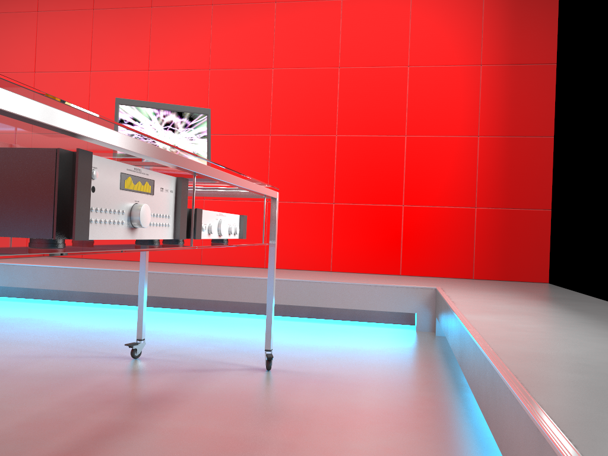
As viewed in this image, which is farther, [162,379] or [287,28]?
[287,28]

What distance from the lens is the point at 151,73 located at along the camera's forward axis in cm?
412

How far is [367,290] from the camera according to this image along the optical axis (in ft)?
9.86

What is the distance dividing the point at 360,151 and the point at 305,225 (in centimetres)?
67

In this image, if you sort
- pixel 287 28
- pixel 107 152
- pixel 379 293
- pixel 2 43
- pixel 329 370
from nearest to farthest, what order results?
pixel 107 152 → pixel 329 370 → pixel 379 293 → pixel 287 28 → pixel 2 43

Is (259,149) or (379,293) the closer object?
(379,293)

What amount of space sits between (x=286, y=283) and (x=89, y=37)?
271 centimetres

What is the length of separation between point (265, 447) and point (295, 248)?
2651 mm

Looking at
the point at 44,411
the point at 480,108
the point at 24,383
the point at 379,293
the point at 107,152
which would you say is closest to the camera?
the point at 107,152

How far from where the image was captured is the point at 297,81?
392 centimetres

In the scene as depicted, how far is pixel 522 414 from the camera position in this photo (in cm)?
89

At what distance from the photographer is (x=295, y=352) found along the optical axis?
2293mm

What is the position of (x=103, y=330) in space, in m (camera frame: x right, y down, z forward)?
(-1.00, 0.51, 2.62)

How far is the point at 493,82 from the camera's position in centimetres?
367

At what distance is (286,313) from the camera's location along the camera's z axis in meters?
3.29

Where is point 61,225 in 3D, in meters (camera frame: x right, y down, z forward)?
(-0.38, 0.00, 0.83)

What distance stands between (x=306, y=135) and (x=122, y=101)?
2.15 metres

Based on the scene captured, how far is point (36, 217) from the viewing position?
820mm

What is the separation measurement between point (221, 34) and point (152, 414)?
326 centimetres

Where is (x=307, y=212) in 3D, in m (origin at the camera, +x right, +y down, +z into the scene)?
(0.02, -0.11, 3.89)

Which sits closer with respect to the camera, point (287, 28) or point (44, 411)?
point (44, 411)

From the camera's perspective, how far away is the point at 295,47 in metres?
3.92

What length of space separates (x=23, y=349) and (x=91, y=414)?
905 mm
